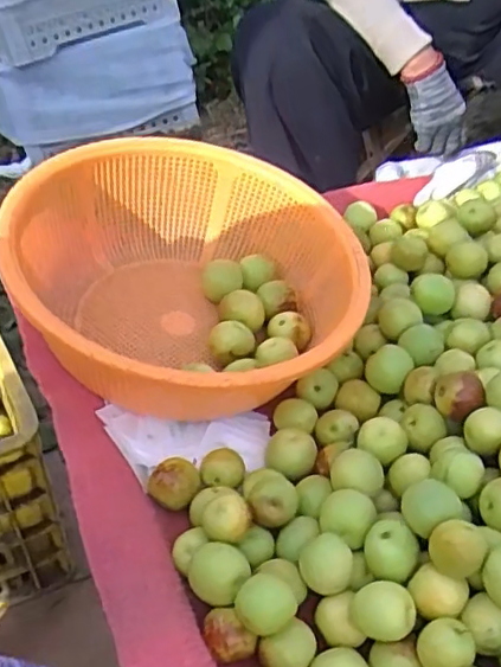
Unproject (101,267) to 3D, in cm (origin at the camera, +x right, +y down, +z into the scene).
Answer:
(-12.8, -5.7, 61.8)

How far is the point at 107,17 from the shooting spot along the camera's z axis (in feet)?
5.407

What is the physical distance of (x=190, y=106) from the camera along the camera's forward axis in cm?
176.3

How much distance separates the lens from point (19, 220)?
548 mm

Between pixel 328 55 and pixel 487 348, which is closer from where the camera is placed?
pixel 487 348

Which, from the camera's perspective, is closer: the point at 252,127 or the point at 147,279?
the point at 147,279

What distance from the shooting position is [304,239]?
0.594 m

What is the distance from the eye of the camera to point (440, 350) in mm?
535

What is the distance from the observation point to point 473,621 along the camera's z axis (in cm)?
37.2

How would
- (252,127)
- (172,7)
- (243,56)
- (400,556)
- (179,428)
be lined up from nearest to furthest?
1. (400,556)
2. (179,428)
3. (243,56)
4. (252,127)
5. (172,7)

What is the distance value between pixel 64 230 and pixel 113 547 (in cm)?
28.8

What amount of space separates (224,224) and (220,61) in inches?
58.66

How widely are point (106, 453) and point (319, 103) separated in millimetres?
695

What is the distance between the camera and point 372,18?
3.312ft

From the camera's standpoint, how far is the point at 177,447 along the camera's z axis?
1.650 ft

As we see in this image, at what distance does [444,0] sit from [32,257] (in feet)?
2.777

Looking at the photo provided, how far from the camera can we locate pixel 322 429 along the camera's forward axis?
0.508m

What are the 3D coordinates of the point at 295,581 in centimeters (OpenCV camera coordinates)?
(2.7, 14.6, 41.1)

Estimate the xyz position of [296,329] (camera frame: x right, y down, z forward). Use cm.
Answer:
(3.7, -0.3, 56.3)

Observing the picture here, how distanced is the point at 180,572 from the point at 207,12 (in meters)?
1.838

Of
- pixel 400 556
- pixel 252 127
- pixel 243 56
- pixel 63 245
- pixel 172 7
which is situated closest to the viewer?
pixel 400 556

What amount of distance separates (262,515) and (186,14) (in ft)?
5.959

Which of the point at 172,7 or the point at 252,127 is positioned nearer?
the point at 252,127
